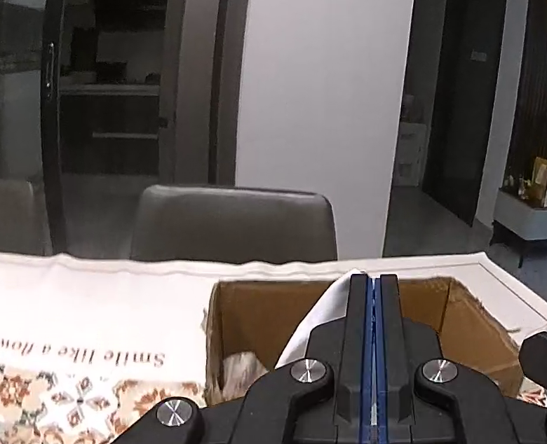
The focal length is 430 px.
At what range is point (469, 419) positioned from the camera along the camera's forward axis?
65 mm

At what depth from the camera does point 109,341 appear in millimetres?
520

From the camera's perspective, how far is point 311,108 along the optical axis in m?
1.462

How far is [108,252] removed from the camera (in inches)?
87.84

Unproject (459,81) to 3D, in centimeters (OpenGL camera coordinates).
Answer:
(143.1, 109.9, -301.4)

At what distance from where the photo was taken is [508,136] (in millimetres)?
2388

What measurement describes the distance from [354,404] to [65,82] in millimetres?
3840

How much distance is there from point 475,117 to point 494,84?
13.06 inches

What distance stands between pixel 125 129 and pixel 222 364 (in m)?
3.213

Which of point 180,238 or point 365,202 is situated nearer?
point 180,238

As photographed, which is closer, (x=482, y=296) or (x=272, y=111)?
(x=482, y=296)

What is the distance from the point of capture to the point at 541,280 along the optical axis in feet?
6.808

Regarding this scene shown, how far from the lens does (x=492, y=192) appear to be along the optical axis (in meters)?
2.595

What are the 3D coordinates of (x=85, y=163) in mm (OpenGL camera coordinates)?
(-1560, 430, -3290)

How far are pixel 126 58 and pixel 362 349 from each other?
369.9 cm

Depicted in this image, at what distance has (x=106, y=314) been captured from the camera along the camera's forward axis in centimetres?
57.3

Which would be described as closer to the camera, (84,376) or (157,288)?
(84,376)
